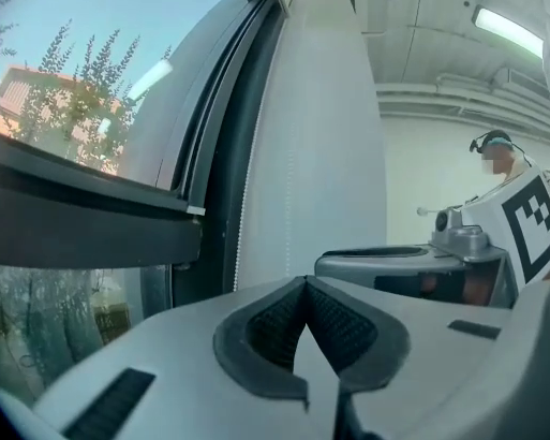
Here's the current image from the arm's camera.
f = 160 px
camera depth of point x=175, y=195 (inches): 8.2
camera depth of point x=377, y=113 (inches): 7.5
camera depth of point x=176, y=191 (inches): 8.8
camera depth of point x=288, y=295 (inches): 3.6
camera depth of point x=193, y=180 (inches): 8.7
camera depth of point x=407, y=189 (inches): 50.8
